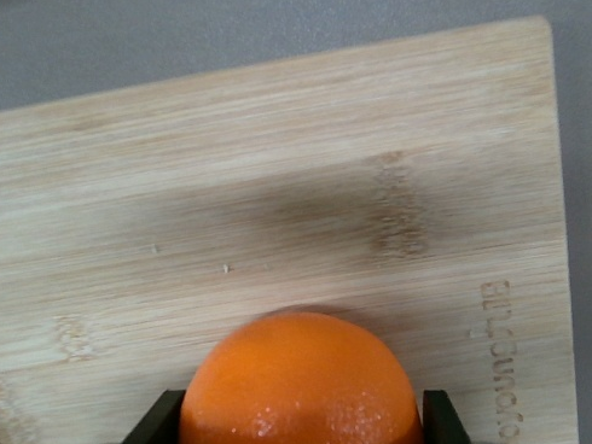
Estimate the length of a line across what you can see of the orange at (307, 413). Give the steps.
Actual size ~ 6.8 cm
Edge pixels: (181, 413), (417, 413)
Size in the image = 417 - 181 = 236 px
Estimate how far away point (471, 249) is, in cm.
16.0
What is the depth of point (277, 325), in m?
0.142
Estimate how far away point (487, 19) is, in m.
0.156
